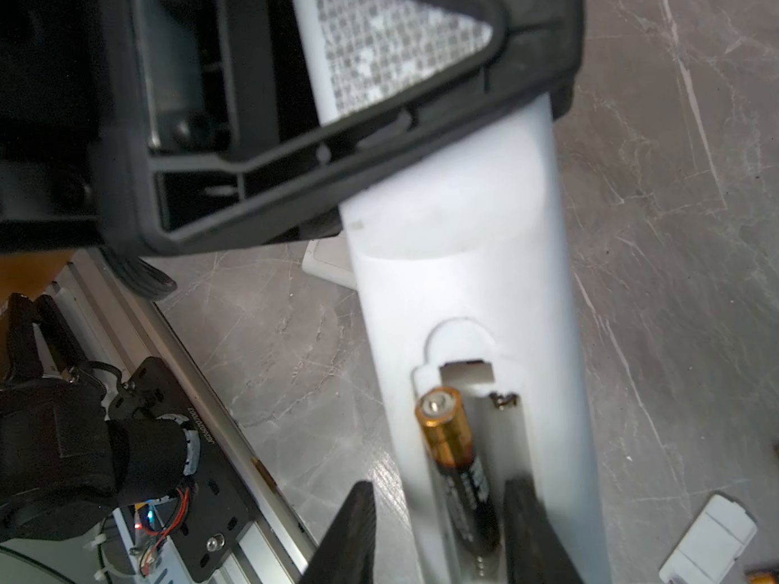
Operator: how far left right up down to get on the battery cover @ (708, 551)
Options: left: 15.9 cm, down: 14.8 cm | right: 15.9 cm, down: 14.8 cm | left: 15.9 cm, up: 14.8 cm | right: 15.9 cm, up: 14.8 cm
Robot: right: 15.9 cm, down: 14.8 cm
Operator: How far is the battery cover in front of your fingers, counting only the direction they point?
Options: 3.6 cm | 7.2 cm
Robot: 7.2 cm
